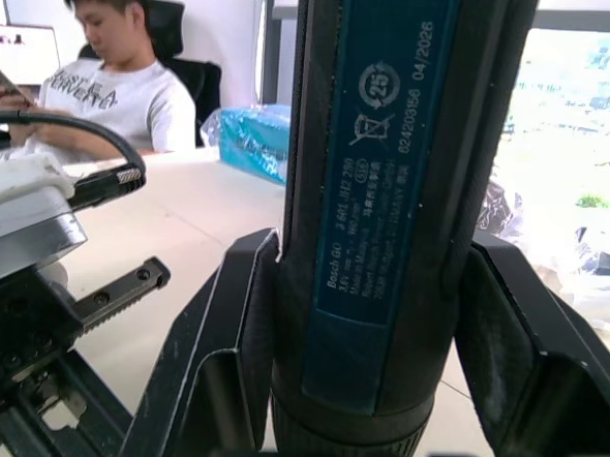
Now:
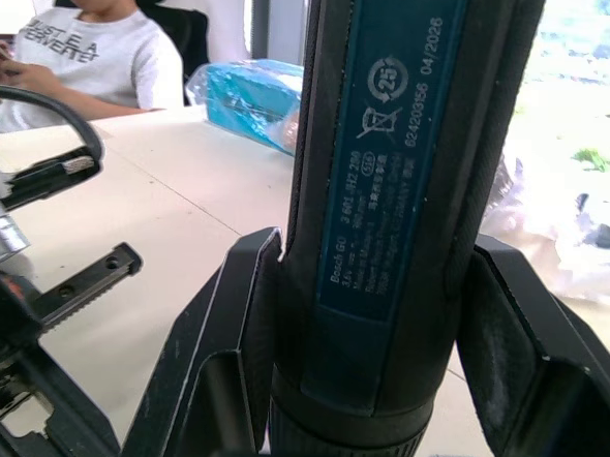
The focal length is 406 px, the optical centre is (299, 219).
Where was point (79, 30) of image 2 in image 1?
[100, 79]
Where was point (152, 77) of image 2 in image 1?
[167, 121]
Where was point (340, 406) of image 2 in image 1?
on the gripper
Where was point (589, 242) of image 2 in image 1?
[589, 268]
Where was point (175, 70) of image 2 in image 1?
[188, 116]
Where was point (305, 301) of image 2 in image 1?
on the gripper
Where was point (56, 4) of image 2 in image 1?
[81, 56]
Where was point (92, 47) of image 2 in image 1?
[112, 94]
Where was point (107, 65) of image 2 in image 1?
[125, 111]
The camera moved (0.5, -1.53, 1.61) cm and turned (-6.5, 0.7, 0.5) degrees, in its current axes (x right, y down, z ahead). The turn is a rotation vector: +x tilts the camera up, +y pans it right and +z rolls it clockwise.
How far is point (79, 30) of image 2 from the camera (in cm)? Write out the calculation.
Same point in image 1: (100, 79)
Lens distortion: small
With the camera's turn undone = (100, 79) rotated by (6.5, -0.7, -0.5) degrees = (83, 26)
Shift in x = 83 − 79 = 4 px, too small to triangulate
Depth ≈ 96.8 cm
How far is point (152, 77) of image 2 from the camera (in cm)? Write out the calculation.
Same point in image 1: (167, 121)
Lens distortion: small
With the camera's turn undone = (167, 121) rotated by (6.5, -0.7, -0.5) degrees = (156, 71)
Shift in y = 71 − 77 = -6 px, too small to triangulate
Depth ≈ 92.1 cm
